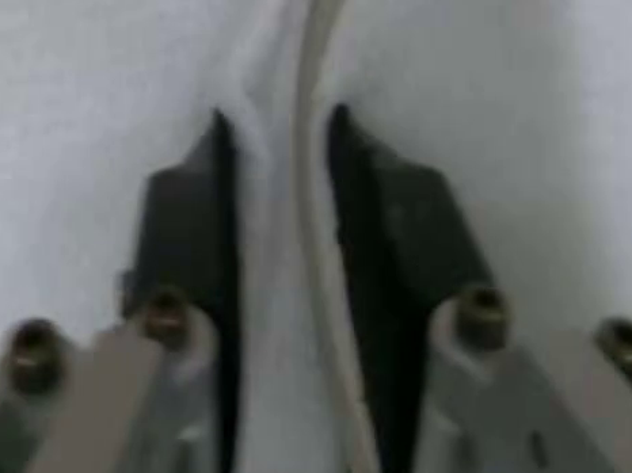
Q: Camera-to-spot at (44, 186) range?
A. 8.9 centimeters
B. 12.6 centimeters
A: B. 12.6 centimeters
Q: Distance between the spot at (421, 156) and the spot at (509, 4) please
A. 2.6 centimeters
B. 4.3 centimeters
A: A. 2.6 centimeters
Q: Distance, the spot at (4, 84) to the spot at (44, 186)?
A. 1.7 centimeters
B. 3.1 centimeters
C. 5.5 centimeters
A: A. 1.7 centimeters
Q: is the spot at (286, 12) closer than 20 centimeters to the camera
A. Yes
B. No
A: A. Yes
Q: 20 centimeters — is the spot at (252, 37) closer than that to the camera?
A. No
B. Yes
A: B. Yes
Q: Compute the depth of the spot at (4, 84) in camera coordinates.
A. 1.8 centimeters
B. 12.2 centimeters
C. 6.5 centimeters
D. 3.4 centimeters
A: B. 12.2 centimeters
